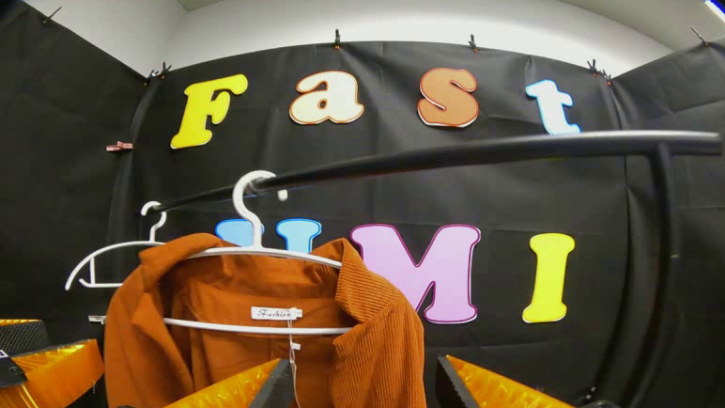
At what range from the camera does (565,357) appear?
69.2cm

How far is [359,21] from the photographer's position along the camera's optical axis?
3.591 ft

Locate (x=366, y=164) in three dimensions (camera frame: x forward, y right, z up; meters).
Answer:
(0.238, 0.003, 0.035)

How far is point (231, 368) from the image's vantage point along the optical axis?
27.8cm

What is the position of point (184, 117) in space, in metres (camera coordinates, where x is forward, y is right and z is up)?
(0.902, -0.631, 0.363)

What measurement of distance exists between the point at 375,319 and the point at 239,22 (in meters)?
1.568

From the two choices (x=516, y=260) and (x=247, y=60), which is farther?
(x=247, y=60)

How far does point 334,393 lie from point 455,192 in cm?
67.7

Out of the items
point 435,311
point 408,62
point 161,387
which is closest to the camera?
point 161,387

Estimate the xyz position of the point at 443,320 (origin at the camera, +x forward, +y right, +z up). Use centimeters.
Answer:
(73.7, 22.2, -35.2)

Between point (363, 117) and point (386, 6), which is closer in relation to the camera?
point (363, 117)

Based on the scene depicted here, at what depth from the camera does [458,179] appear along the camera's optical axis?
32.71 inches

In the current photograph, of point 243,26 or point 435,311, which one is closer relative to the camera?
point 435,311

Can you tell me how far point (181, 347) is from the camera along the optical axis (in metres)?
0.273

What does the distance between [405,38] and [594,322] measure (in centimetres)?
138.3

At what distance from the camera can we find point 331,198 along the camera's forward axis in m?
0.822

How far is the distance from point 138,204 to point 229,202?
38.6 centimetres

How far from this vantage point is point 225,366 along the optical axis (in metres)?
0.275

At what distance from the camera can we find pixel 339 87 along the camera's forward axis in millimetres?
916

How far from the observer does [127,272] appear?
77.0cm

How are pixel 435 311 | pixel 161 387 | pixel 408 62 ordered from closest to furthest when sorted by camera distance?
pixel 161 387, pixel 435 311, pixel 408 62

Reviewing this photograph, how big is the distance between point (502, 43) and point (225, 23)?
129.5 cm

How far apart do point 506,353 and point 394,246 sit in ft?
1.654
